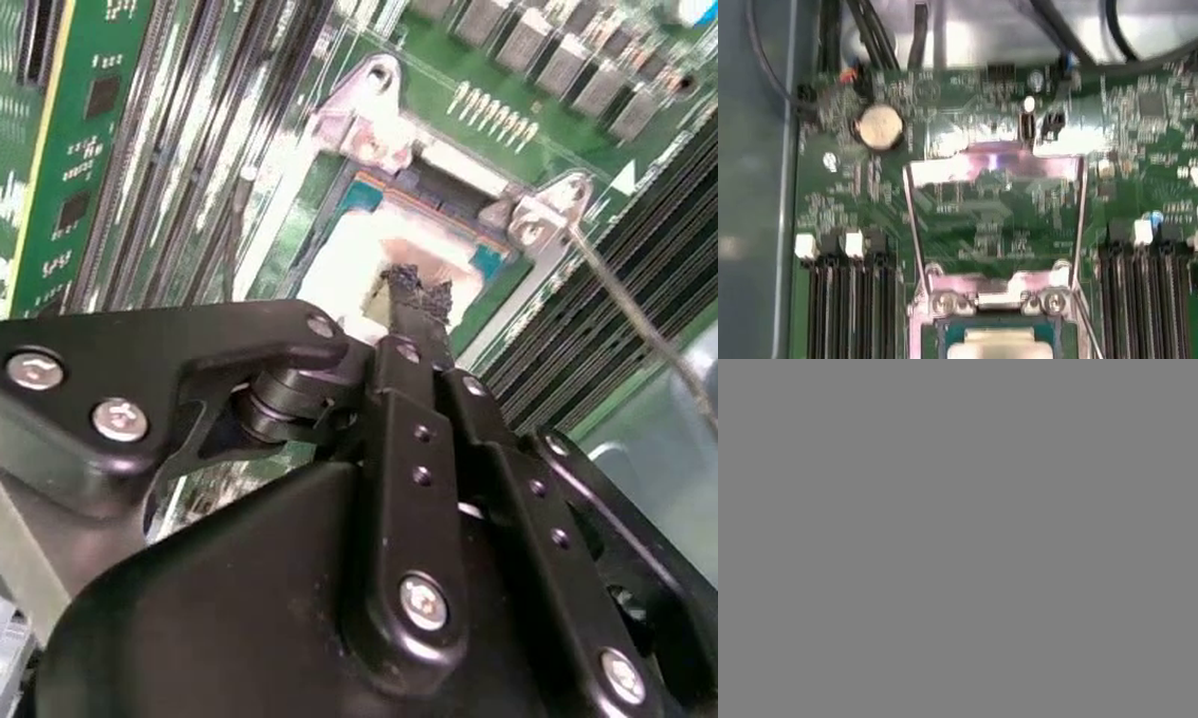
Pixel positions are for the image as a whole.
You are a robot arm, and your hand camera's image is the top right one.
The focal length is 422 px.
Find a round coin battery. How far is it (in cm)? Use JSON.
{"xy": [880, 124], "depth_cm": 18.7}
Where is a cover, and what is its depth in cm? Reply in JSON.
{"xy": [995, 163], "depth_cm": 18.1}
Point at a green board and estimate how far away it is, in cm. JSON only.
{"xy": [838, 204], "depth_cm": 18.8}
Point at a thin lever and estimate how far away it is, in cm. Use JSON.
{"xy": [1102, 358], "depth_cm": 17.2}
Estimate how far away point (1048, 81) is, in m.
0.19
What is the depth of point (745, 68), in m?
0.16
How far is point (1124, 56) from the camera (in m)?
0.20
